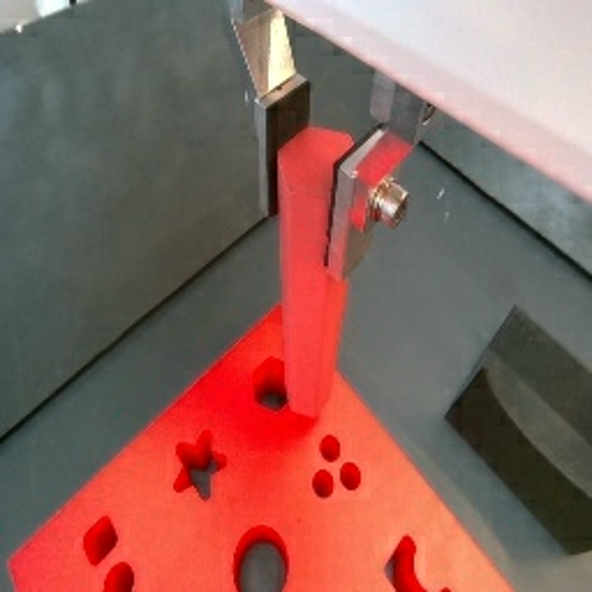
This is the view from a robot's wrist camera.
distance from camera to point <95, 537>?

Approx. 238 millimetres

distance from camera to point <267, 283>?

Approx. 385 millimetres

distance from camera to point <452, 169>?

Approx. 479 millimetres

distance from camera to point <373, 544>?

Approx. 234 millimetres

distance from camera to point <21, 539>?

Approx. 271 millimetres

distance from camera to point <440, 299>?

Approx. 385 millimetres

